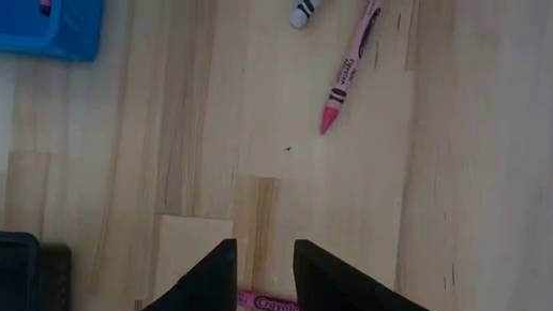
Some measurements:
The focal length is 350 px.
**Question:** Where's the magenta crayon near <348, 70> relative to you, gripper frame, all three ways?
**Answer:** 4.8 cm right, 5.6 cm up and 10.2 cm forward.

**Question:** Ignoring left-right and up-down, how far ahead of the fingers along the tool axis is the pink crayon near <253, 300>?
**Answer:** Around 6.5 cm.

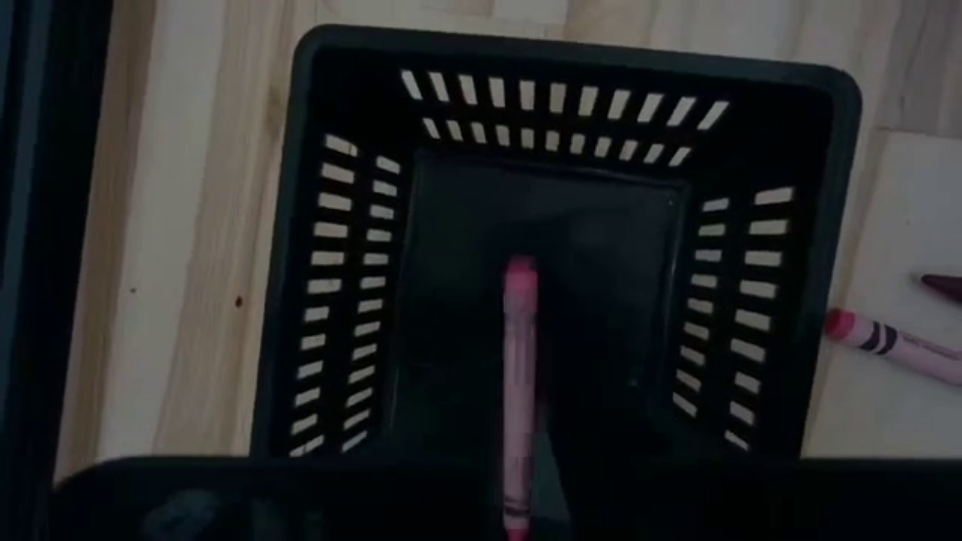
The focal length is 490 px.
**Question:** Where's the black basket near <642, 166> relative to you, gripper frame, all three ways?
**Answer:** 3.5 cm right, 3.7 cm up and 4.4 cm forward.

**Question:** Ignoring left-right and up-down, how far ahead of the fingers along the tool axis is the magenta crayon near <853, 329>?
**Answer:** Around 2.8 cm.

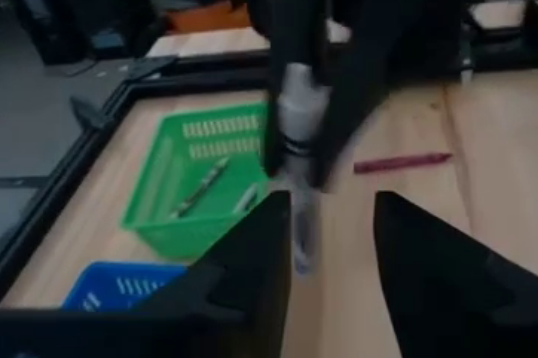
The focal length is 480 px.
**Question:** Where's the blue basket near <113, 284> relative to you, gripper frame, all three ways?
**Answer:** 14.2 cm left, 16.3 cm down and 18.6 cm forward.

